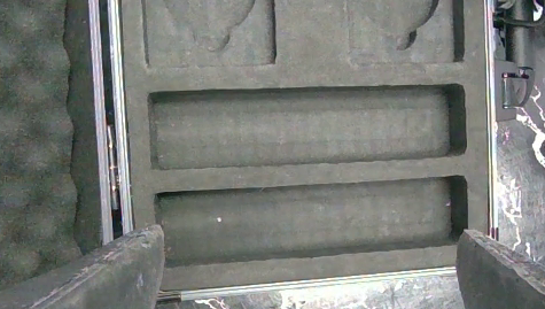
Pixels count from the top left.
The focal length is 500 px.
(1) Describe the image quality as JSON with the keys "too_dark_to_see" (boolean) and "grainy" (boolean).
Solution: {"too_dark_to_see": false, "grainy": true}
(2) Distance of pixel [508, 70] from the lens? Roughly is fine.
Solution: The depth is 280 mm.
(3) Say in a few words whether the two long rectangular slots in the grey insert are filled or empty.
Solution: Both essentially empty
(4) distance camera pixel [387, 75]
Roughly is fine.
Solution: 270 mm.
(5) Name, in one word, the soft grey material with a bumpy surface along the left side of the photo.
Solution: Foam
(6) Can you tell how far the spot @ [309, 48] is from the camera? Roughly is fine.
Solution: Somewhere near 267 mm.
